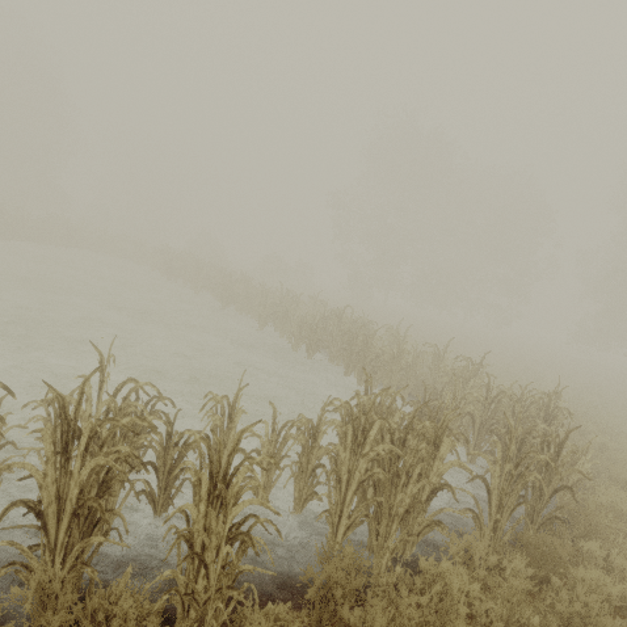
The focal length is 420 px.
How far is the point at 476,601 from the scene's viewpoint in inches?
155

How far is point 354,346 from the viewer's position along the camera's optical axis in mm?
13192

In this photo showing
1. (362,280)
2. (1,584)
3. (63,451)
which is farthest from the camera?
(362,280)

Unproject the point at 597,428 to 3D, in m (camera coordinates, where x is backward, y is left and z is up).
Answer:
(-11.32, -8.31, -3.36)

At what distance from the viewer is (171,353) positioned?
12540 mm

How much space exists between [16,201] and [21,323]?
110 feet

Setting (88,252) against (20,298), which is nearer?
(20,298)

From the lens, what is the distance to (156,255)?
29913mm

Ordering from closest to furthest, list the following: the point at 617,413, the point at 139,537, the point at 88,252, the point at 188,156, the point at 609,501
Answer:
the point at 139,537, the point at 609,501, the point at 617,413, the point at 88,252, the point at 188,156

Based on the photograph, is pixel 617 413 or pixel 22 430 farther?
pixel 617 413

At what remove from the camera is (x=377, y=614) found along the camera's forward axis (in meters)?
3.39

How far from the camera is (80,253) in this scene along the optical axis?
3112 centimetres

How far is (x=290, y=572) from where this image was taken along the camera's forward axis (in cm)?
439

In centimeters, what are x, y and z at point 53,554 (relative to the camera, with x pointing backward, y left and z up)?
(-337, 201, -189)

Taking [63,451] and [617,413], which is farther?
[617,413]
